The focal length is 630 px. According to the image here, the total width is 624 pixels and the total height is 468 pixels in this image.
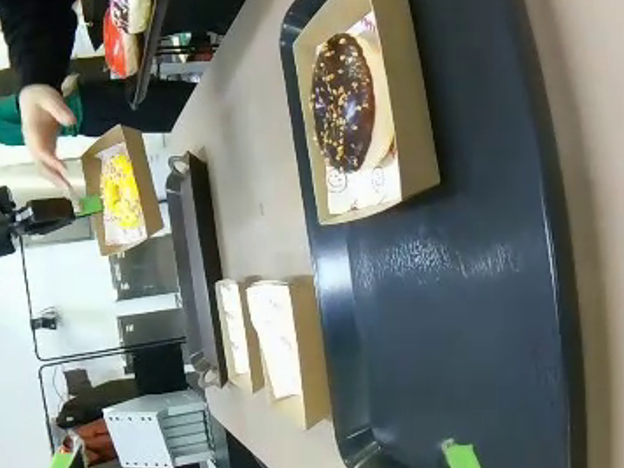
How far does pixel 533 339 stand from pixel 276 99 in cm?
41.6

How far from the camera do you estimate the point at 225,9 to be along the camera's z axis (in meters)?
2.560

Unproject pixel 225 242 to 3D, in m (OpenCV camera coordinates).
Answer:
(-0.128, 0.012, 0.933)

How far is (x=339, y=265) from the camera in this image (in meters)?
0.520

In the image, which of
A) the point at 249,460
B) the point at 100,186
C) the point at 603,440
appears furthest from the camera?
the point at 249,460

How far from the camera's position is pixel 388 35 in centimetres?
36.1

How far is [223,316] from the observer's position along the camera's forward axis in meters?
0.898

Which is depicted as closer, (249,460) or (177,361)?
(249,460)

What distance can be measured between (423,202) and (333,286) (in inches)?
5.84

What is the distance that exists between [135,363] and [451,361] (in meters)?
2.414

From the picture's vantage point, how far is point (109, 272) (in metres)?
4.373

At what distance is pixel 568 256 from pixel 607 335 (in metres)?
0.040

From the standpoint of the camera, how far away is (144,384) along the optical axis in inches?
100.81

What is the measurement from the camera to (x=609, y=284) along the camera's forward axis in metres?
0.265

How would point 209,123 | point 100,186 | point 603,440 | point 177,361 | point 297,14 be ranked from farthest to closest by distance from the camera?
1. point 177,361
2. point 209,123
3. point 100,186
4. point 297,14
5. point 603,440

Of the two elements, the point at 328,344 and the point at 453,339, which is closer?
the point at 453,339

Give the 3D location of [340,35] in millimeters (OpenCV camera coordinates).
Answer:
(21, -131, 408)

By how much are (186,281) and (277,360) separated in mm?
608

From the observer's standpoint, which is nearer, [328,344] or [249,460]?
[328,344]

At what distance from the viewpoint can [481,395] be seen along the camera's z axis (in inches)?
14.10

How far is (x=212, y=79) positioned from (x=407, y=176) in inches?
23.39

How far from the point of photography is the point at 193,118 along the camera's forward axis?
1.038 m

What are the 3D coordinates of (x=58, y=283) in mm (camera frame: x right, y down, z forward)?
(-1779, 331, 4224)
